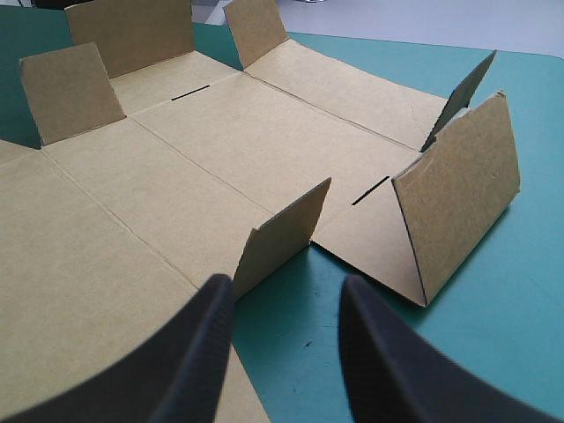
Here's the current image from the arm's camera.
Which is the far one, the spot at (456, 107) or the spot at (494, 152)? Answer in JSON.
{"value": "spot at (456, 107)"}

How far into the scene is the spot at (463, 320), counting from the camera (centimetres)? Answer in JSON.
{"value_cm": 30.9}

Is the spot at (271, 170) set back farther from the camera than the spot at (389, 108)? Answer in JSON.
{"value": false}

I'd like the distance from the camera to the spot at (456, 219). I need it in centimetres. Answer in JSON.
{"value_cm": 32.3}

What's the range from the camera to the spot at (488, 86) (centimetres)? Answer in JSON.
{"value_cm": 59.6}

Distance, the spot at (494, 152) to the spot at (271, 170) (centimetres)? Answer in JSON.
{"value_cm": 19.8}

